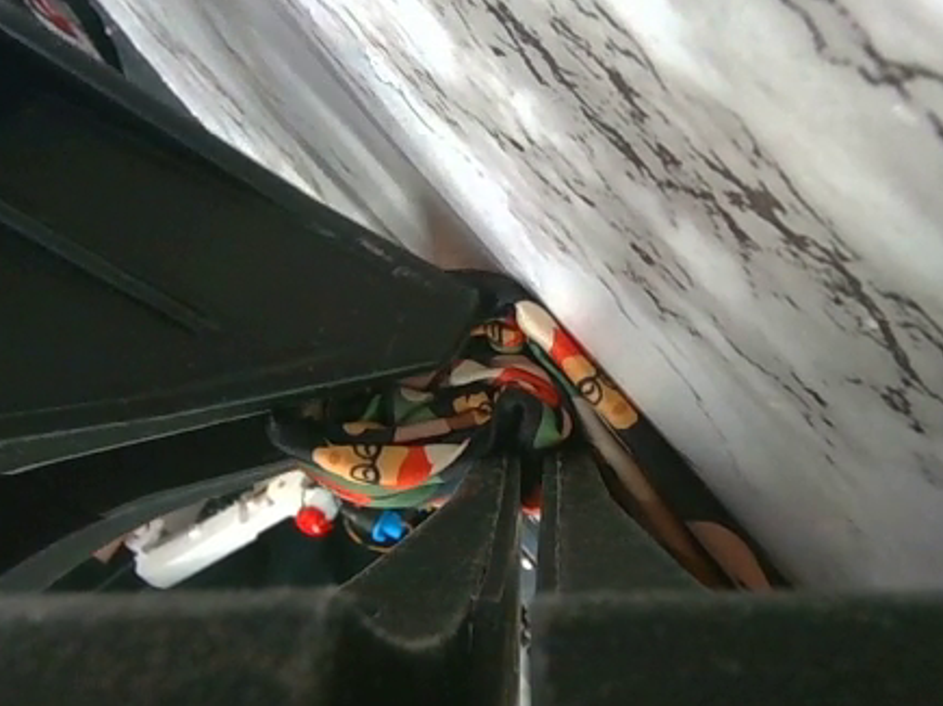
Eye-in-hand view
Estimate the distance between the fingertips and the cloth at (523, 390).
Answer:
About 2.4 centimeters.
